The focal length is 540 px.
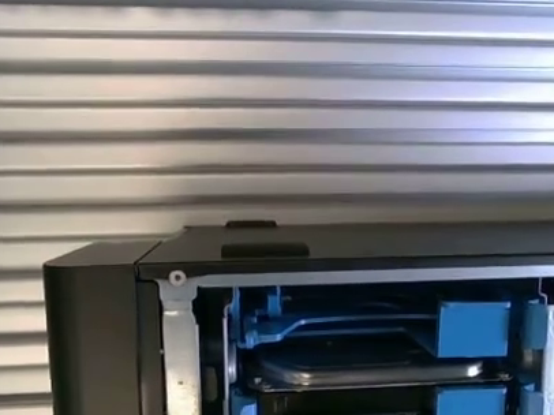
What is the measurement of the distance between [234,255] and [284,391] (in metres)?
0.054

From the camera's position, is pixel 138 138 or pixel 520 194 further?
pixel 520 194

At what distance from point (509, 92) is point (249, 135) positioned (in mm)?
174

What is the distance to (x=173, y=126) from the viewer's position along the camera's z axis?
338 millimetres

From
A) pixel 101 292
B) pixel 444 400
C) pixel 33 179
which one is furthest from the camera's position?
pixel 33 179

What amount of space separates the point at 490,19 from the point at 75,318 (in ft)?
1.037

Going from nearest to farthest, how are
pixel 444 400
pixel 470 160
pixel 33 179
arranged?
pixel 444 400
pixel 33 179
pixel 470 160

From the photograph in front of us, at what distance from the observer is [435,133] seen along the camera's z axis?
353 millimetres

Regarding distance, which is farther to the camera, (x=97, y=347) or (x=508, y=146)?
(x=508, y=146)

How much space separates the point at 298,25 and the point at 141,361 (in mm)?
244

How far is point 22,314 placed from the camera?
333 millimetres

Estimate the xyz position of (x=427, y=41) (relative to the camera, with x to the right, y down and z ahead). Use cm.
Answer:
(9.6, -10.5, 35.0)

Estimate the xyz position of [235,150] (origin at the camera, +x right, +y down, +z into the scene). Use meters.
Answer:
(-0.026, -0.035, 0.342)

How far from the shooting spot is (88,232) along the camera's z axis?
1.100ft

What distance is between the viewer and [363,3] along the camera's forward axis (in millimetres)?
345

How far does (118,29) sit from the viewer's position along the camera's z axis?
332 mm

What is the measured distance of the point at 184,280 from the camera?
16.7cm

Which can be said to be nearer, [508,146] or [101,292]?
[101,292]

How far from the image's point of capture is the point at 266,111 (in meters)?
0.342

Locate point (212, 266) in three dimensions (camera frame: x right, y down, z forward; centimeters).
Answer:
(-2.0, 1.9, 16.7)

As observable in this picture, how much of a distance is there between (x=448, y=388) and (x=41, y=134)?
272 mm

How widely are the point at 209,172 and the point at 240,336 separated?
0.508 ft

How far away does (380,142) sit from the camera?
0.350m
